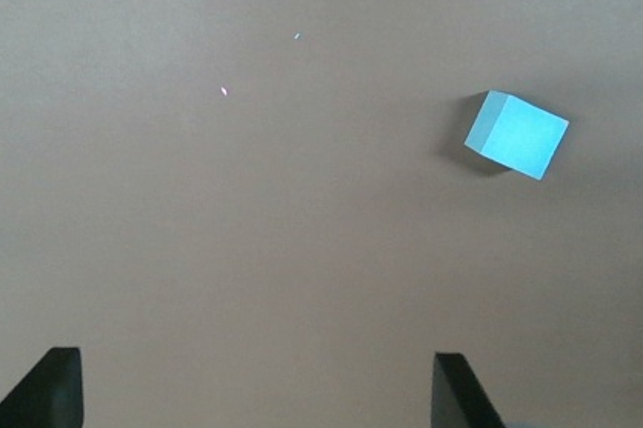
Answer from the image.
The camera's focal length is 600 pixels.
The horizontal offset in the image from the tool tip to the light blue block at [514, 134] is 20.6 centimetres right.
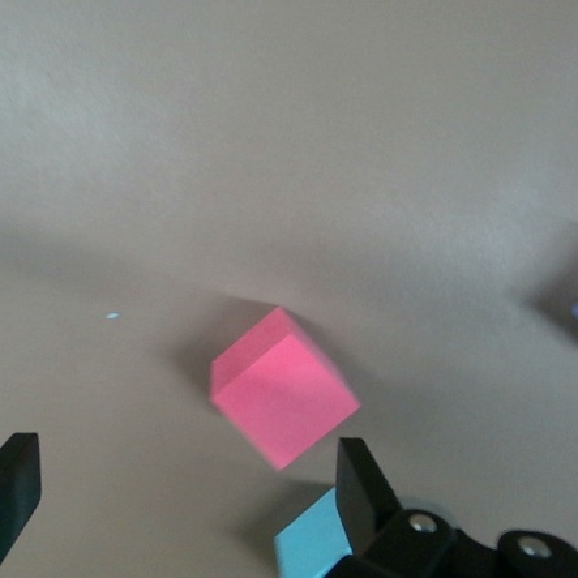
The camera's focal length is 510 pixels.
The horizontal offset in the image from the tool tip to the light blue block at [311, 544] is 6.8 centimetres right.
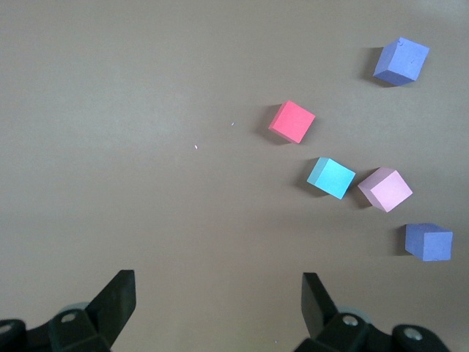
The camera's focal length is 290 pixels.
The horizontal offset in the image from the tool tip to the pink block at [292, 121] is 11.3 centimetres right.
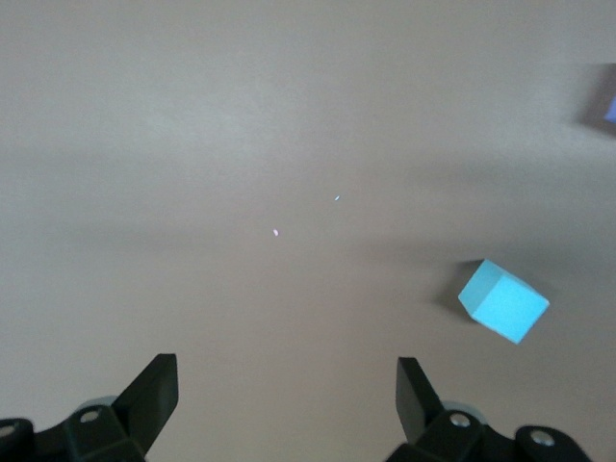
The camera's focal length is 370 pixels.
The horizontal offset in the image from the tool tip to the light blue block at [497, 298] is 21.3 centimetres right.
